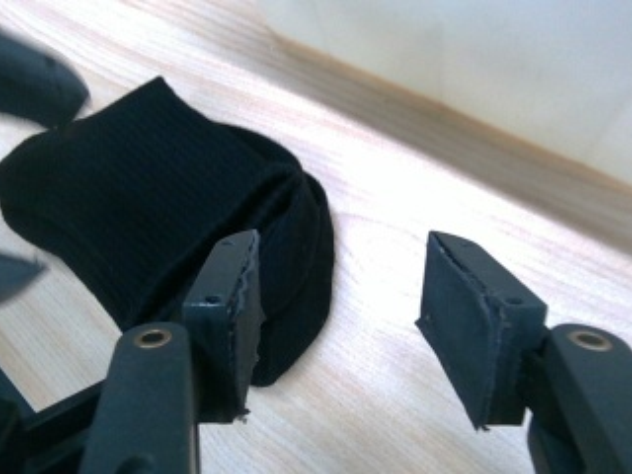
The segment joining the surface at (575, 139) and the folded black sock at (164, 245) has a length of 5.8 inches.
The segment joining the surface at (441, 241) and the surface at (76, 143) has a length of 6.3 inches.
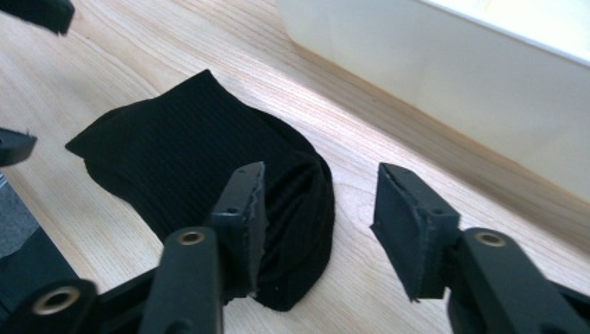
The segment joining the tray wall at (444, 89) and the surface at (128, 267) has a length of 7.6 inches.
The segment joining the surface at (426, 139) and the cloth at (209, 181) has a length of 4.7 inches.
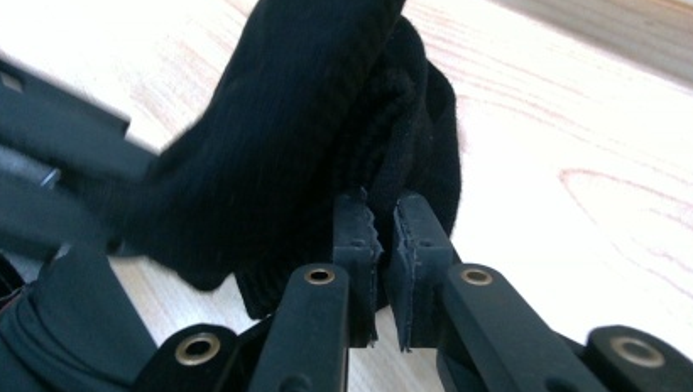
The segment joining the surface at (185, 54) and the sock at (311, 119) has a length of 5.6 inches.
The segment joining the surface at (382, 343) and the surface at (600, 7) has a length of 5.2 inches.
